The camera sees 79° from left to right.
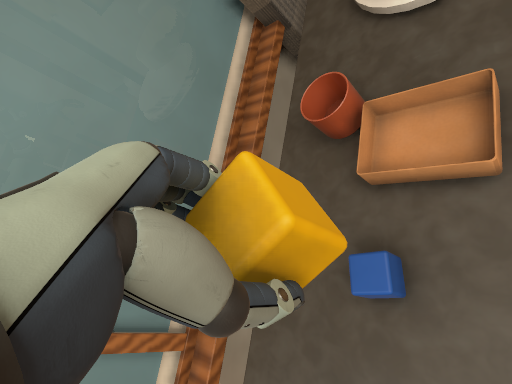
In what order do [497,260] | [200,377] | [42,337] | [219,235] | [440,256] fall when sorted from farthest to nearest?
[200,377], [440,256], [497,260], [219,235], [42,337]

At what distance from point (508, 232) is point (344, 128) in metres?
0.323

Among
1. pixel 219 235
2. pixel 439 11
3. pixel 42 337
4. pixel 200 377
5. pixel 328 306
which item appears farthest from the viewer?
pixel 200 377

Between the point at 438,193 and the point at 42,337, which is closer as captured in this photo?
the point at 42,337

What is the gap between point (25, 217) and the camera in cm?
6.0

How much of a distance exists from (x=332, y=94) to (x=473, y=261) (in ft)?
1.388

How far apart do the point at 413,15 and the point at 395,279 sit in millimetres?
544

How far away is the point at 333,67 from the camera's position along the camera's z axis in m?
0.751

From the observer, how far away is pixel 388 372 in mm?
470

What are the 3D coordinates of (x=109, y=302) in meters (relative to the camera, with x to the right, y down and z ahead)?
(-0.031, 0.024, 0.066)

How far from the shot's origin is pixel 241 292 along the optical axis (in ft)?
0.320

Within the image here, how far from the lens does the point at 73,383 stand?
0.059 metres

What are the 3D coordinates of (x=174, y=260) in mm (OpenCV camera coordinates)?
(-21, 17, 78)

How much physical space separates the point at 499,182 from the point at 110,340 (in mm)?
751

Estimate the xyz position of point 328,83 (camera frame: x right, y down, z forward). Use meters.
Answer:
(0.154, -0.231, 0.657)

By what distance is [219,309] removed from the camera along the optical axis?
0.290 feet

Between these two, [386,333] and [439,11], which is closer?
[386,333]

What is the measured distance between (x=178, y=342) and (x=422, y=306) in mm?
554

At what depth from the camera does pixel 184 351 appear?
754 mm

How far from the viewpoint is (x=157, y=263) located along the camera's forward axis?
76 mm

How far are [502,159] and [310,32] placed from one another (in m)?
0.597

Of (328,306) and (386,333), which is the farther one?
(328,306)

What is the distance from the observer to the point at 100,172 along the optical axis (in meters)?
0.084
